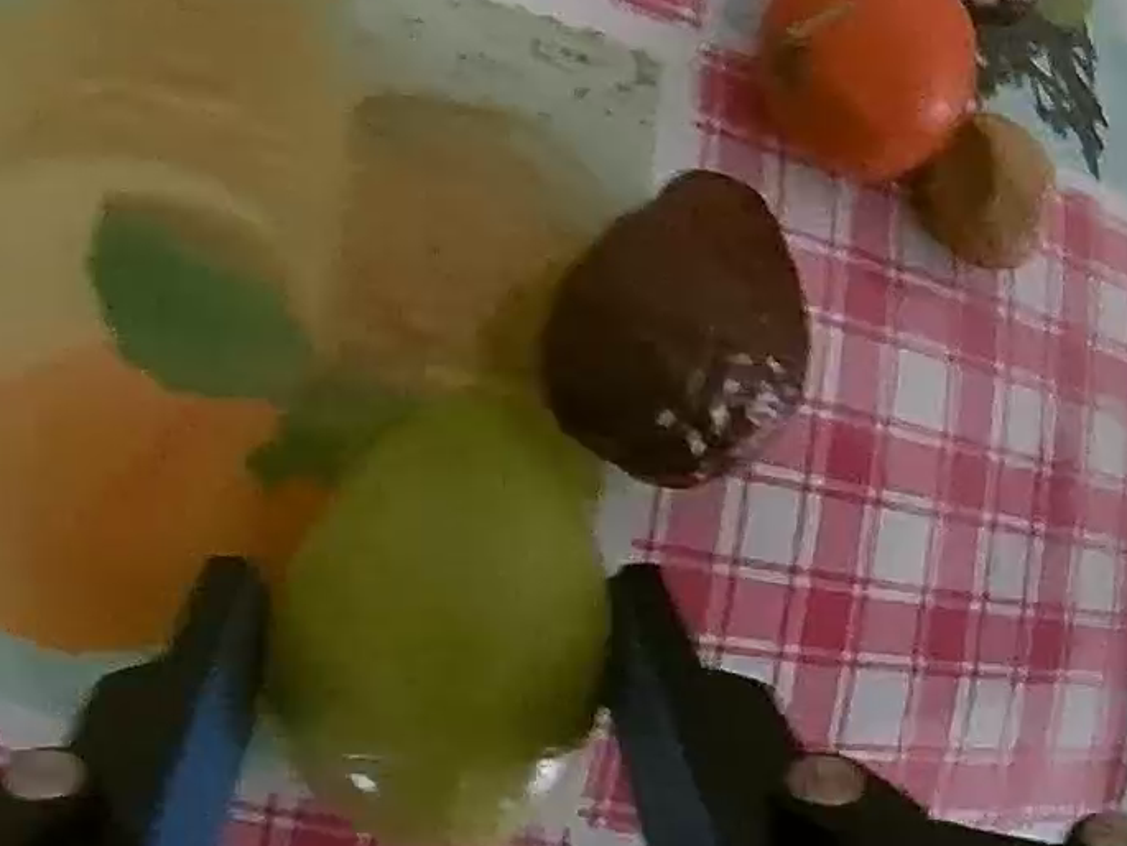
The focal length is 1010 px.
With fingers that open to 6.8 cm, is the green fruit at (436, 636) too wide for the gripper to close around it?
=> No.
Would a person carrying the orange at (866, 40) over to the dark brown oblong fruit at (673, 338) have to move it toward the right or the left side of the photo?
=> Left.
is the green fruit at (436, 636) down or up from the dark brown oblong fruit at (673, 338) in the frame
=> Down.
